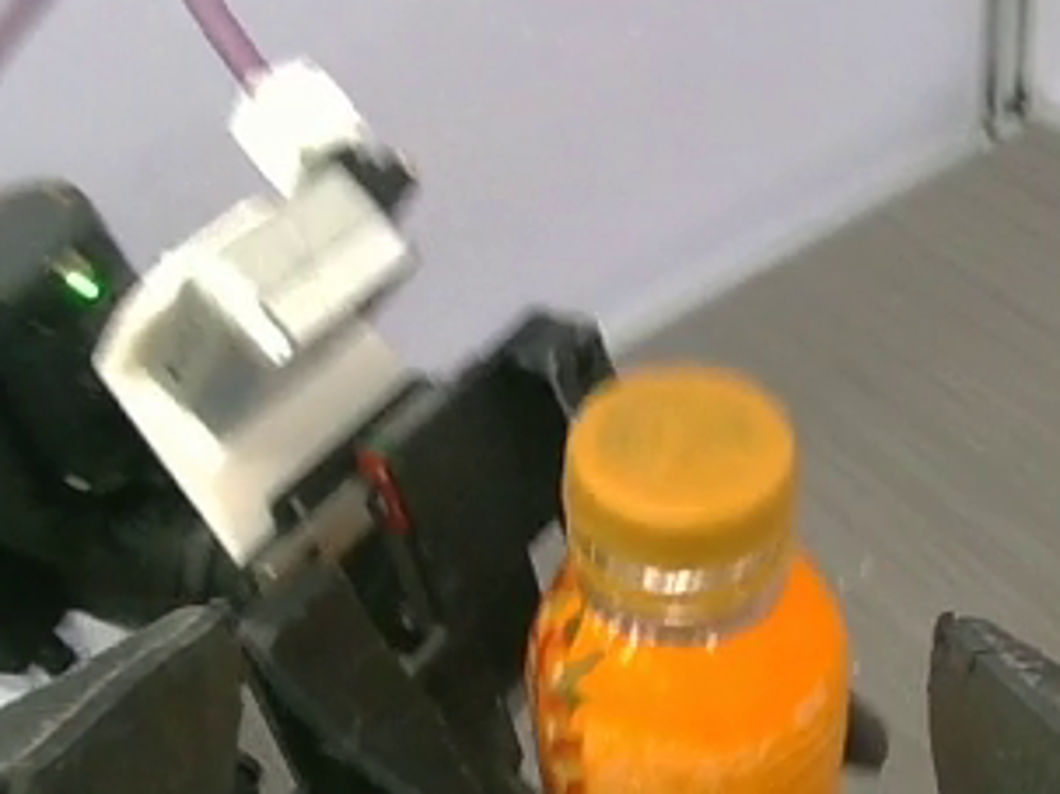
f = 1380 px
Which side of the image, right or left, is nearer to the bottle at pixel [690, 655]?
right
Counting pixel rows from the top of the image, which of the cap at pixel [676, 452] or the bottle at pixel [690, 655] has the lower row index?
the cap
